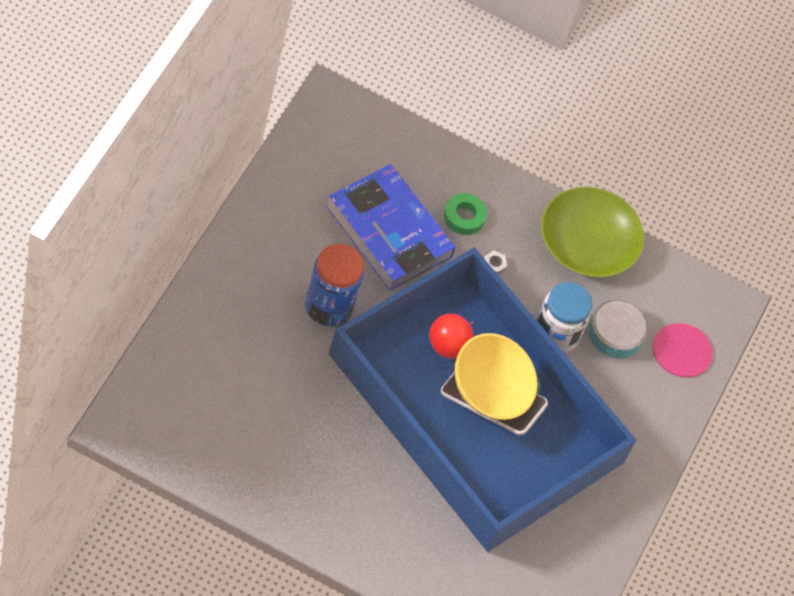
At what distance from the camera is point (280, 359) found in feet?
12.820

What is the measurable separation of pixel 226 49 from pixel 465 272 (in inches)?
19.80

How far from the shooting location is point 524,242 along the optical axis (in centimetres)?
407.8

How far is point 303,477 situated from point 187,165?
19.94 inches

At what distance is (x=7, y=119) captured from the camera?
16.641 ft

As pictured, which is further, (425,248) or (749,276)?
(749,276)

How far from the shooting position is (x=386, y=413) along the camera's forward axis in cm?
385.8

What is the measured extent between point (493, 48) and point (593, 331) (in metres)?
1.463

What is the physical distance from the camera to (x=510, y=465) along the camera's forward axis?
12.726 feet

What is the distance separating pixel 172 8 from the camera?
5261 millimetres

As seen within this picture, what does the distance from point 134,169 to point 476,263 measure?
587 millimetres

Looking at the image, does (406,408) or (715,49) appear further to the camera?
(715,49)

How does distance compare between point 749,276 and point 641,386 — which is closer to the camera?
point 641,386

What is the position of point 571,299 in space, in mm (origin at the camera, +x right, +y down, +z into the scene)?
(256, 2, 3920)

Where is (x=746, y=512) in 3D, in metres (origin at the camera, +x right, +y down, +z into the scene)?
(0.640, 0.393, 4.909)

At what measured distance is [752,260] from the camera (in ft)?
17.022

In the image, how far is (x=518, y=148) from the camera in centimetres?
523.0

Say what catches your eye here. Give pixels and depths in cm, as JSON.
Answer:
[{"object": "bowl", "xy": [592, 232], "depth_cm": 410.2}, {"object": "coaster", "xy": [682, 350], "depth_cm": 402.2}]
